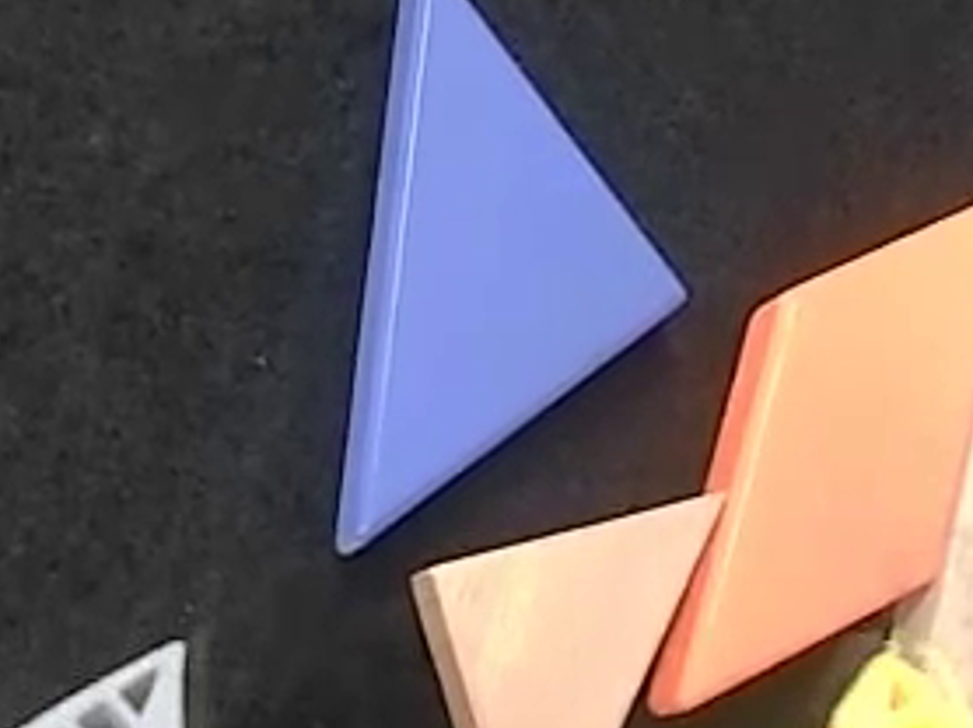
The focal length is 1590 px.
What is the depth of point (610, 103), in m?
0.182
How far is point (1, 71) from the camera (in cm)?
16.8
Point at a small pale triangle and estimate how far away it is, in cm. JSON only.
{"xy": [551, 649], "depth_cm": 15.9}
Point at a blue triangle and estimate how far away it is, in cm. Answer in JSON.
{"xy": [491, 260], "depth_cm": 16.5}
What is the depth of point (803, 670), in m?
0.172
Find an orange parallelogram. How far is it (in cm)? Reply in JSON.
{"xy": [838, 456], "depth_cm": 16.9}
